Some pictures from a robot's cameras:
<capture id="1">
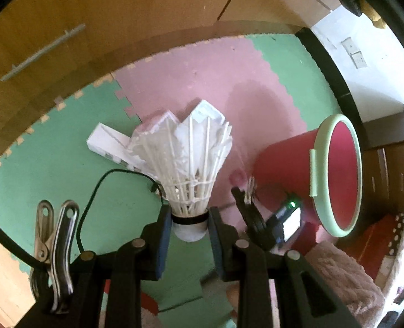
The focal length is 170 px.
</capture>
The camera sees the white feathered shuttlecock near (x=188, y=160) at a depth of 10.4 cm.
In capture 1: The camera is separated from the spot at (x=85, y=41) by 18.1 cm.
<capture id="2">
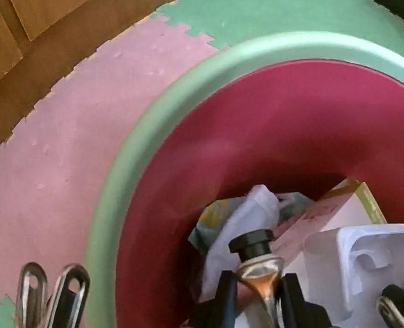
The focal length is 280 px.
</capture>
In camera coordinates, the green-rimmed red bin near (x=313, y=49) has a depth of 12.1 cm.
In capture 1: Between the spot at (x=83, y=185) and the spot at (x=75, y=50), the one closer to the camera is the spot at (x=75, y=50).
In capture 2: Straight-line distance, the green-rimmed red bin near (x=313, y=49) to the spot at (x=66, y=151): 38.8 cm.
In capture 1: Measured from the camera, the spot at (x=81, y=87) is 33.1 cm away.
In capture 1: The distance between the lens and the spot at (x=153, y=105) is 39.6 cm.
